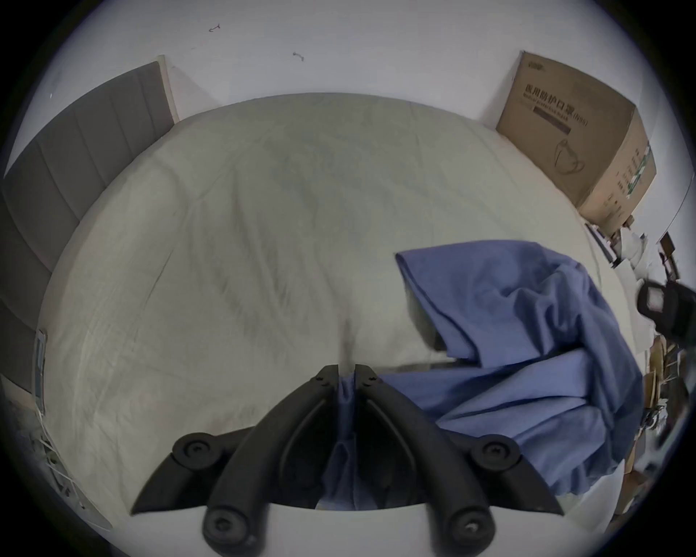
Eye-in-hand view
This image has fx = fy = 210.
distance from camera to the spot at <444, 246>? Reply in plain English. The spot at <444, 246> sits about 17.9 cm away.
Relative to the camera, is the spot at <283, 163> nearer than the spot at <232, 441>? No
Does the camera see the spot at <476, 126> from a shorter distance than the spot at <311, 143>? No
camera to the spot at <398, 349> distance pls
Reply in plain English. Estimated at 13.1 cm.
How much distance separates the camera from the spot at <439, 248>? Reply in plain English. Depth: 17.6 cm.
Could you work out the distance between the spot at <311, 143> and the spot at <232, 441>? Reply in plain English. Approximately 35.3 cm.
